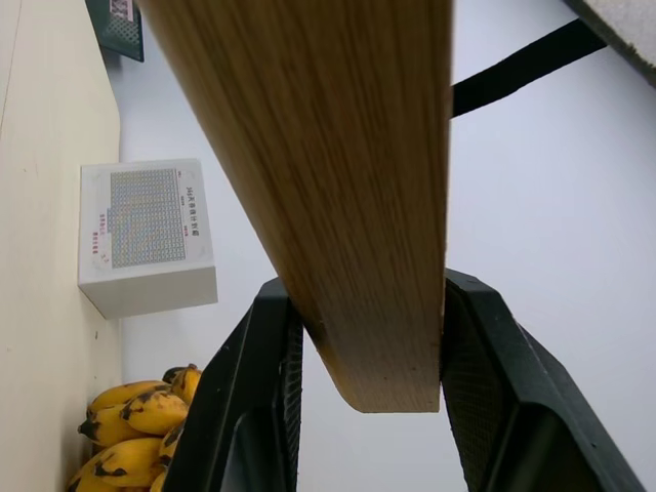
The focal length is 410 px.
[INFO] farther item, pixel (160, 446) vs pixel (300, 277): Pixel (160, 446).
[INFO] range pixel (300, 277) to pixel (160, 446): 33.7 centimetres.
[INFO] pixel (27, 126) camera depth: 32.5 centimetres.
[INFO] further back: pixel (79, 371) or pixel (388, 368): Pixel (79, 371).
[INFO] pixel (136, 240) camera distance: 42.8 centimetres.
